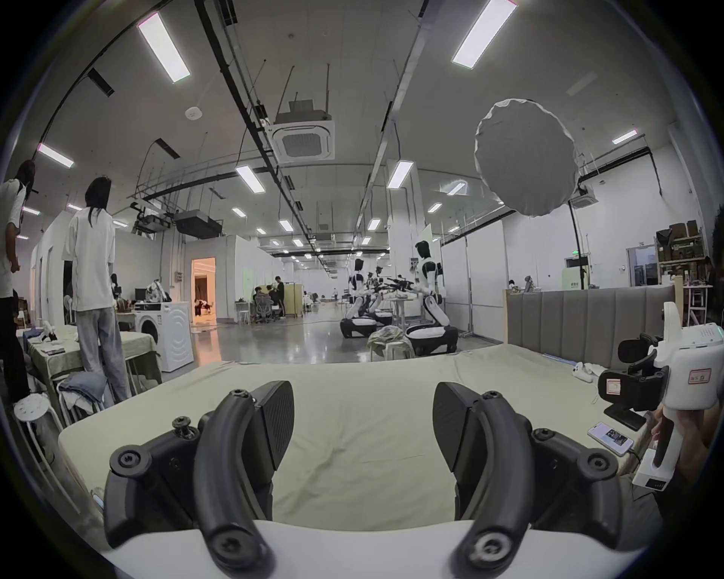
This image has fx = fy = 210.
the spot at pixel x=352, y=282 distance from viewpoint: 4.18m
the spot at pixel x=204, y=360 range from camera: 2.48m
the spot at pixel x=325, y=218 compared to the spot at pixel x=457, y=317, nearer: the spot at pixel x=457, y=317
